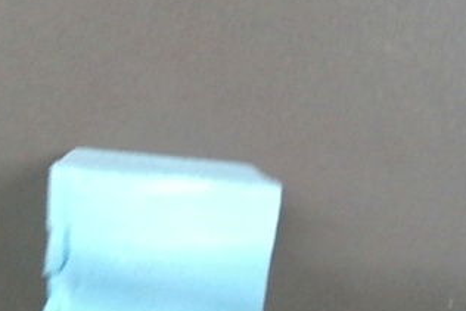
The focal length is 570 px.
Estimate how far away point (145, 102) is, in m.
0.191
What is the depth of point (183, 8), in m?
0.188
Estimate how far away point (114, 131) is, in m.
0.192
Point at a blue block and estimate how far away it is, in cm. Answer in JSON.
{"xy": [161, 242], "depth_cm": 15.3}
